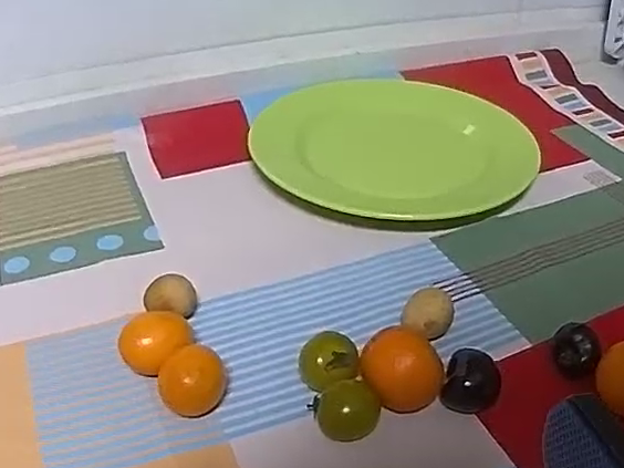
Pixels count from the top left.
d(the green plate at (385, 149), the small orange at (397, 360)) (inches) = 10
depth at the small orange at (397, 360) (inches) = 11
